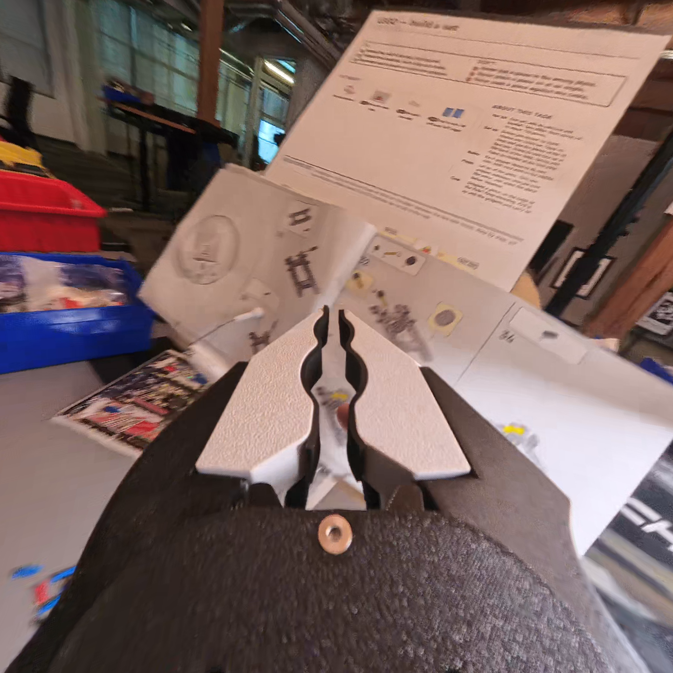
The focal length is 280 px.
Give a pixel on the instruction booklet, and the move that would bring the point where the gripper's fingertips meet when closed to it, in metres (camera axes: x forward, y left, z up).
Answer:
(255, 255), offset (0.152, 0.088, 0.074)

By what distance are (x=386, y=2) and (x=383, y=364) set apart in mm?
5128

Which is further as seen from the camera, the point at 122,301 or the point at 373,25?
the point at 122,301

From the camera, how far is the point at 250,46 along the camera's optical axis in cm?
430.5

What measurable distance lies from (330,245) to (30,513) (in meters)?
0.396

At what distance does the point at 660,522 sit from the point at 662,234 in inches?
90.12

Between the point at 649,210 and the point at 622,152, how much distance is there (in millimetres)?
904

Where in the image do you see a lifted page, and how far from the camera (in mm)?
[546, 393], 204 mm

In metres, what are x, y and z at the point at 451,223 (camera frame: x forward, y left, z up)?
(0.241, -0.098, 0.096)

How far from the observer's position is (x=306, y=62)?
4.061 metres

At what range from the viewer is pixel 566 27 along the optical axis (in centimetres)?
25.1

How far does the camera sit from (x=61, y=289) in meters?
0.468

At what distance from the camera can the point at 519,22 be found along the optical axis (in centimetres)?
26.6

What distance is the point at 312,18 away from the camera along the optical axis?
347.3cm

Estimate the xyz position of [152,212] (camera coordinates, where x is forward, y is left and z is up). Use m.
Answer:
(3.592, 2.339, 1.581)

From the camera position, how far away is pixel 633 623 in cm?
20.7

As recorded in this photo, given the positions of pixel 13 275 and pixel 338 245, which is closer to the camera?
pixel 338 245

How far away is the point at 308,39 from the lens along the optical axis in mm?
3574

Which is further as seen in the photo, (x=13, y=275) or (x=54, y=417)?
(x=13, y=275)
